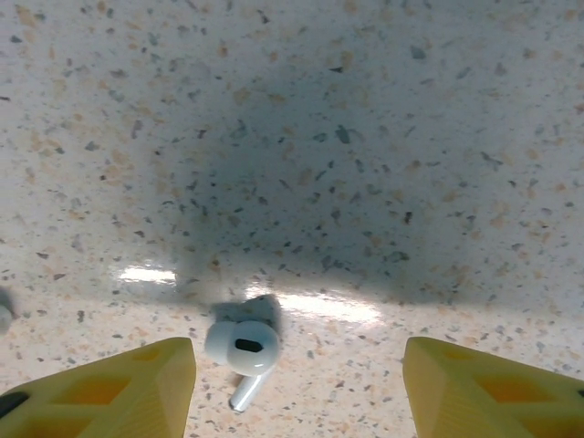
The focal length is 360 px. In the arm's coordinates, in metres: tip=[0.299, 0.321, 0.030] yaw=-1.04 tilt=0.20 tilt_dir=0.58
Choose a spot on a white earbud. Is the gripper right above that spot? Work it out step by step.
White earbud: pixel (242, 351)
Going straight down, the gripper lands at: (298, 320)
Gap right in the picture: about -0.015 m
Gap up in the picture: about -0.003 m
Picture right, in the arm's axes = (cos(yaw), sin(yaw)) = (cos(-1.04), sin(-1.04)) = (0.506, -0.862)
Picture up, in the arm's axes = (-sin(yaw), cos(yaw)) = (0.862, 0.506)
Move = gap right * picture right + gap up * picture up = -0.015 * (0.506, -0.862) + (-0.003) * (0.862, 0.506) = (-0.010, 0.011) m
New position = tip + move = (0.299, 0.321) + (-0.010, 0.011) = (0.289, 0.332) m
Length of the move = sqrt((-0.010)^2 + 0.011^2) = 0.015 m
Lined up (within 0.02 m)? 0.015 < 0.02, so yes
